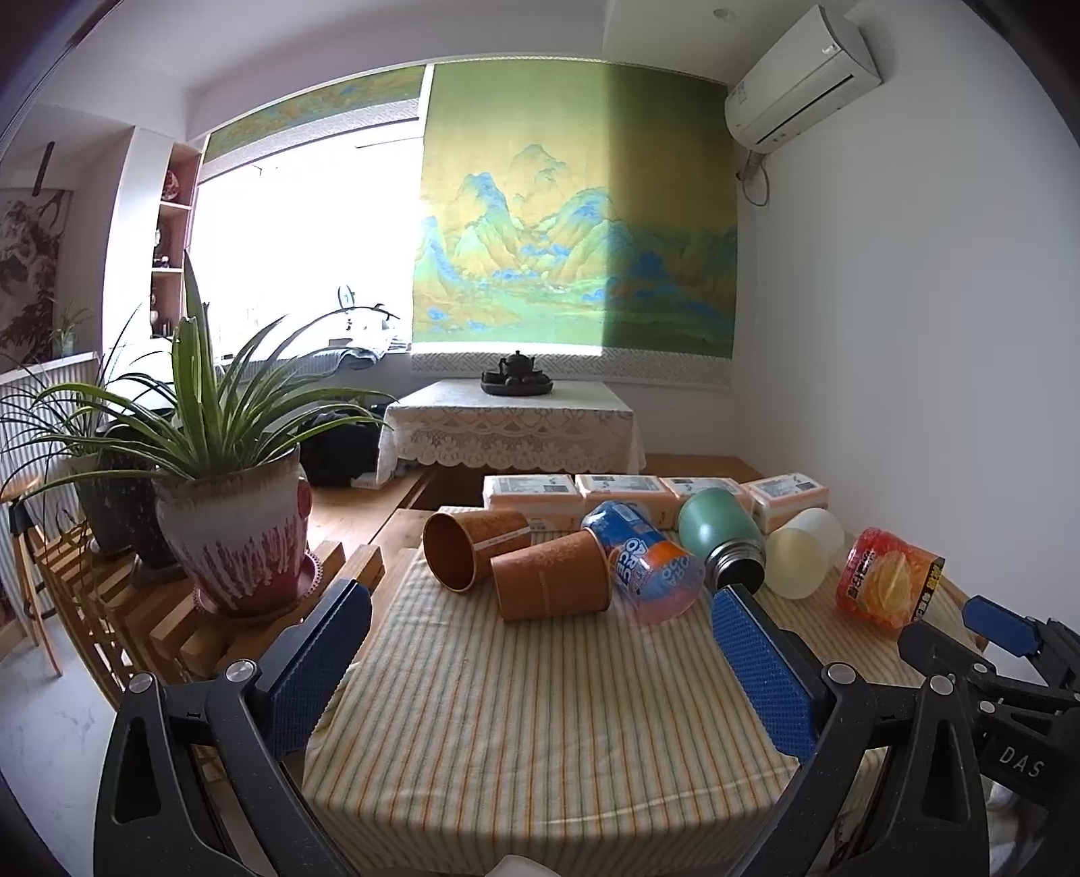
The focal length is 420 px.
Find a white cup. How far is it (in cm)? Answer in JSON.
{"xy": [800, 552], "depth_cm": 33.0}
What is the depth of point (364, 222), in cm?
207.7
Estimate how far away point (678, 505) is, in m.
0.484
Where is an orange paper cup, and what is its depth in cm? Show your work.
Location: (470, 540)
Edges: (475, 511), (479, 579)
Size in pixels = sqrt((479 - 475)^2 + (579 - 511)^2) = 68 px
Physical size ≈ 6.0 cm
Distance from the camera = focal length * physical size / size in pixels = 420 * 6.0 / 68 = 37.1 cm
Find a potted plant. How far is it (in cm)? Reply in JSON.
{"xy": [234, 494], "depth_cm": 25.6}
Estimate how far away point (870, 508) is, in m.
0.952
